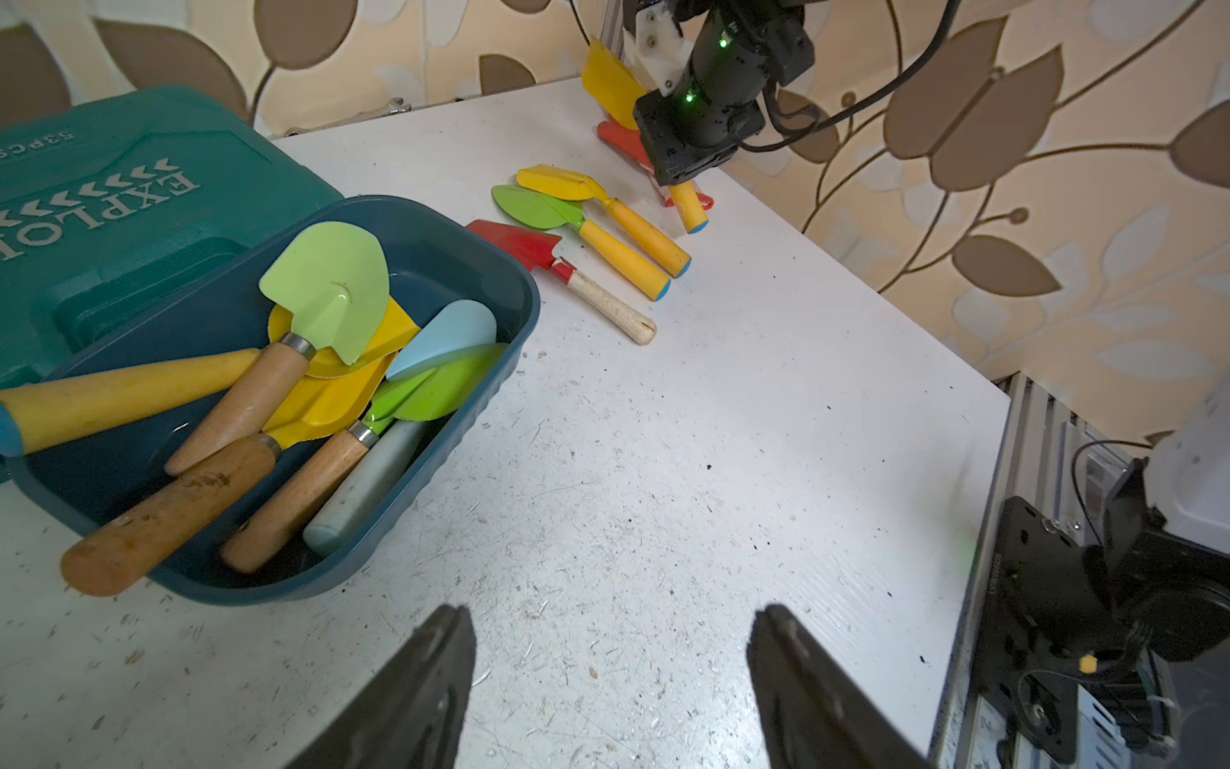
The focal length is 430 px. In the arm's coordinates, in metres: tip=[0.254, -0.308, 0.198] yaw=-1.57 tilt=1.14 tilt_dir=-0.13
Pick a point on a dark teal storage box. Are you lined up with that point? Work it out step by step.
Dark teal storage box: pixel (429, 260)
Spot straight below the gripper: (524, 689)
Gap right in the image ≈ -0.114 m
Gap up in the image ≈ 0.267 m
Image right, in the arm's axes = (cos(yaw), sin(yaw)) = (cos(-1.57), sin(-1.57)) = (0.001, -1.000)
Image up, in the arm's axes = (-sin(yaw), cos(yaw)) = (1.000, 0.001)
Move = gap right * image right + gap up * image up = -0.114 * (0.001, -1.000) + 0.267 * (1.000, 0.001) = (0.267, 0.114) m
New position = tip + move = (0.254, -0.308) + (0.267, 0.114) = (0.521, -0.194) m
Length of the move = sqrt(0.267^2 + 0.114^2) = 0.290 m
Lined up (within 0.02 m)? 0.290 >= 0.02, so no
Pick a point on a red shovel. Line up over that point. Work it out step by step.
Red shovel: pixel (527, 244)
Spot straight below the gripper: (524, 689)
Gap right in the image ≈ -0.041 m
Gap up in the image ≈ 0.315 m
Image right, in the arm's axes = (cos(yaw), sin(yaw)) = (cos(-1.57), sin(-1.57)) = (0.001, -1.000)
Image up, in the arm's axes = (-sin(yaw), cos(yaw)) = (1.000, 0.001)
Move = gap right * image right + gap up * image up = -0.041 * (0.001, -1.000) + 0.315 * (1.000, 0.001) = (0.315, 0.041) m
New position = tip + move = (0.254, -0.308) + (0.315, 0.041) = (0.569, -0.267) m
Length of the move = sqrt(0.315^2 + 0.041^2) = 0.318 m
Lined up to begin with (within 0.02 m)? 0.318 >= 0.02, so no
